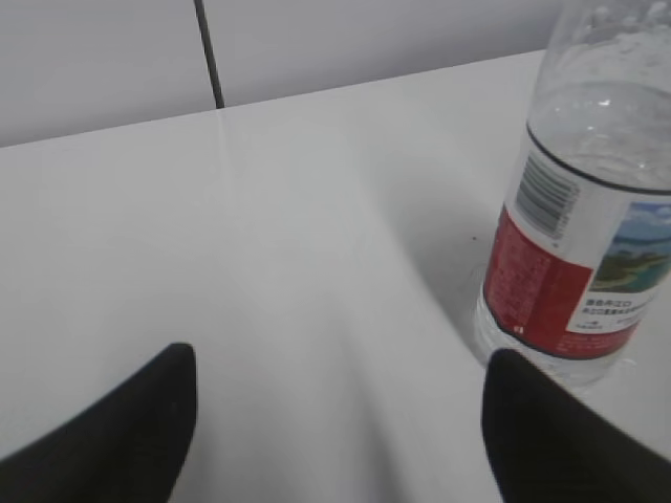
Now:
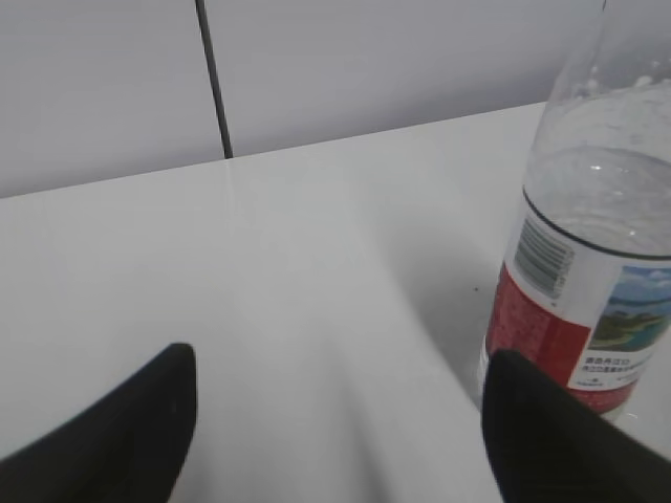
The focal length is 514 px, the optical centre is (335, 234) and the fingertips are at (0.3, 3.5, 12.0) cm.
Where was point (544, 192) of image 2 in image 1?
[549, 127]
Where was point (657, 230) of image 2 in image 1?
[667, 163]
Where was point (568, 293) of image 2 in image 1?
[571, 233]
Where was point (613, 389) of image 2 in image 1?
[613, 332]
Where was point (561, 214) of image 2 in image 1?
[567, 150]
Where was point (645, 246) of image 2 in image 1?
[654, 181]
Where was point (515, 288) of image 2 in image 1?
[515, 231]
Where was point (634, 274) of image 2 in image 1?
[641, 210]
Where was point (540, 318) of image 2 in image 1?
[540, 260]
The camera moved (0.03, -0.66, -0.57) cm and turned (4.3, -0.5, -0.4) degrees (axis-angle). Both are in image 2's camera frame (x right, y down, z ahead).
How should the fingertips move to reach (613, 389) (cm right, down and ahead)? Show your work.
Same point in image 1: (613, 332)
Lens distortion: small, but the shift is too small to rely on once the turn is undone
Estimated depth: about 19.3 cm
Right of the camera: about 10.3 cm
Down from the camera: about 5.7 cm
Offset = (right, down, depth) - fingertips = (10.3, 5.7, 19.3) - (0.3, 3.5, 12.0) = (10.0, 2.2, 7.3) cm
Between the fingers? no
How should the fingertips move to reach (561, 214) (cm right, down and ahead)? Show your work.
Same point in image 1: (567, 150)
Lens distortion: small
With the camera's turn undone = (567, 150) rotated by (-4.3, 0.5, 0.4) degrees = (571, 191)
Shift in y = 191 - 214 = -23 px
Pixels from centre = 191 - 234 = -43 px
Depth = (focal length * move down - pixels from centre * move ahead) / shift = (514 * (-0.66) - (-43) * (-0.57)) / (-23) = (-339.24 - 24.51) / (-23) = -363.75 / (-23) = 15.8 cm
Right of the camera = (x - centre x) * depth / focal length = (561 - 335) * 15.8 / 514 = 6.9 cm
Down from the camera = (y - centre y) * depth / focal length = (214 - 234) * 15.8 / 514 = -0.6 cm
Offset = (right, down, depth) - fingertips = (6.9, -0.6, 15.8) - (0.3, 3.5, 12.0) = (6.6, -4.1, 3.8) cm
Between the fingers? no
